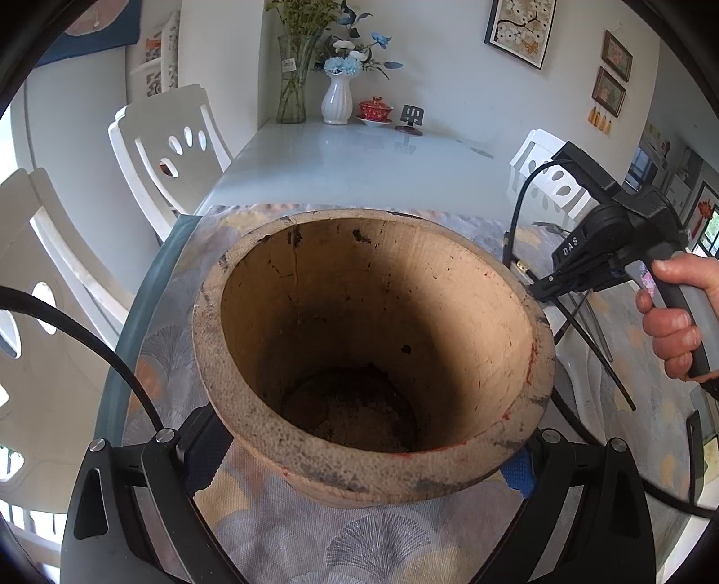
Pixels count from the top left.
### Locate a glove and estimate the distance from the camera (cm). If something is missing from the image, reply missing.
missing

### Point to a red lidded cup. If something is missing from the image, reply missing.
(373,108)

### Is a small stand in the frame?
Yep.

### Camera-wise, point (380,113) or the wide bamboo holder at (449,277), which is closer? If something is missing from the image, reply missing.
wide bamboo holder at (449,277)

